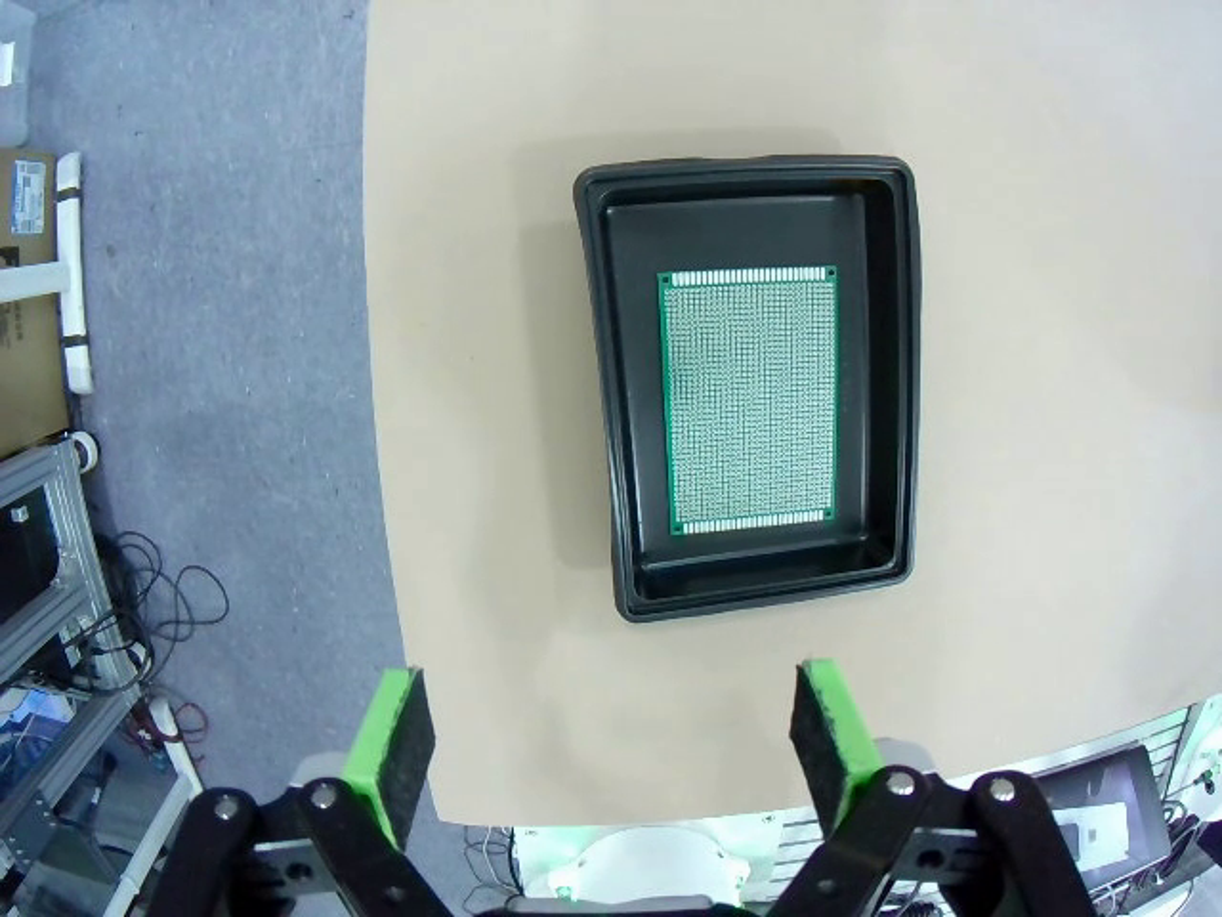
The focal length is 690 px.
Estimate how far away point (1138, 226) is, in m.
0.283
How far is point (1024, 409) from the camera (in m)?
0.311
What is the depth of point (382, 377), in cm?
29.0
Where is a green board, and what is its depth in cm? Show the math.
Position in the image: (749, 333)
Endpoints: (747, 270), (757, 528)
Apparent span = sqrt((757 - 747)^2 + (528 - 270)^2) = 258 px
Physical span ≈ 11.9 cm
Distance = focal length * physical span / apparent span = 690 * 11.9 / 258 = 31.8 cm
